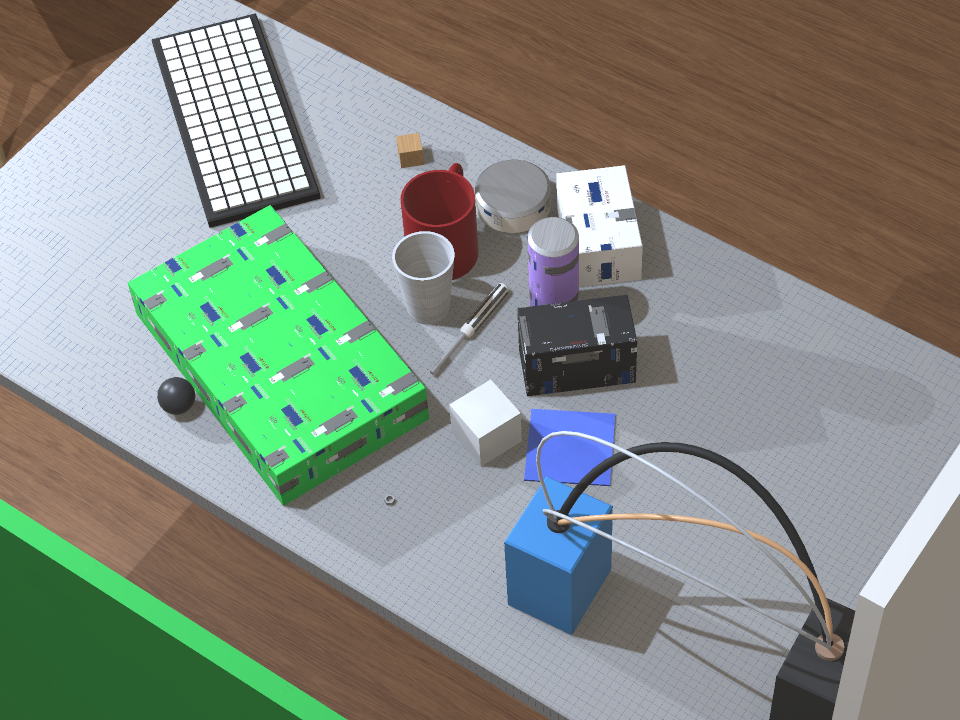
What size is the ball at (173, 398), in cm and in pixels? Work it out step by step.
True size: about 3.8 cm
Endpoints: (163, 409), (189, 383)
Size in the image = sqrt((189 - 163)^2 + (409 - 383)^2) = 37 px
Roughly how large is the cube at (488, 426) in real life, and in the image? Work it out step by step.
True size: about 7.1 cm
Endpoints: (468, 394), (504, 451)
Size in the image = sqrt((504 - 468)^2 + (451 - 394)^2) = 67 px
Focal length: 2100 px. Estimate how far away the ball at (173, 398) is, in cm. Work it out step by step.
Distance = focal length * true size / size in the image = 2100 * 3.8 / 37 = 215.7 cm
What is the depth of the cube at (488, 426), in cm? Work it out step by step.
Distance = focal length * true size / size in the image = 2100 * 7.1 / 67 = 222.5 cm
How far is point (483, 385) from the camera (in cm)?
215.6
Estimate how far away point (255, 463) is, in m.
2.152
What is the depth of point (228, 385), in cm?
216.1
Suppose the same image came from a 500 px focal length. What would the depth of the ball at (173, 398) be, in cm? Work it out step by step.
Distance = focal length * true size / size in the image = 500 * 3.8 / 37 = 51.4 cm
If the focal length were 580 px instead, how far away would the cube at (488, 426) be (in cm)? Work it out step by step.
Distance = focal length * true size / size in the image = 580 * 7.1 / 67 = 61.5 cm
